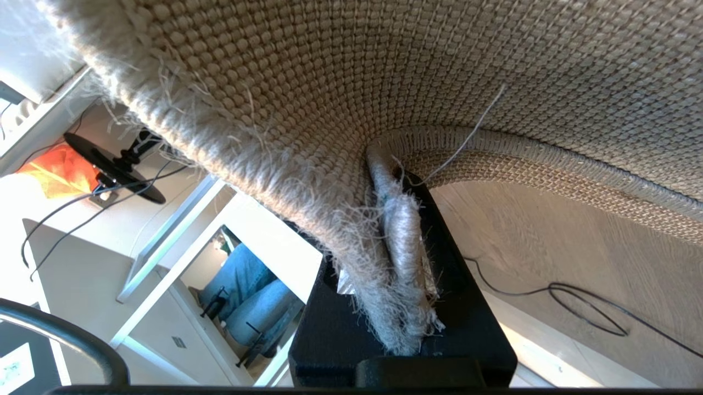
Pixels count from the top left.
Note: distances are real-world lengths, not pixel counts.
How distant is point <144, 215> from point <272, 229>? 84.4 centimeters
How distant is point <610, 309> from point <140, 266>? 133.4 centimeters
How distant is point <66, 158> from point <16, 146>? 54.7 centimeters
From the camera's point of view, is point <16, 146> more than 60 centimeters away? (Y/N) Y
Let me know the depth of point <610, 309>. 74.8 centimeters
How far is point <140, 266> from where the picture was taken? 120.6 centimeters
